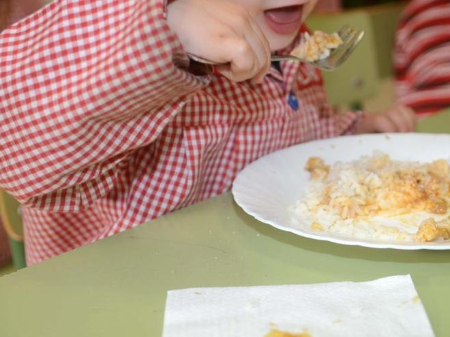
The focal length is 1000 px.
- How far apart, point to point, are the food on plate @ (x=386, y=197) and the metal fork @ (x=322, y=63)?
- ~0.146 meters
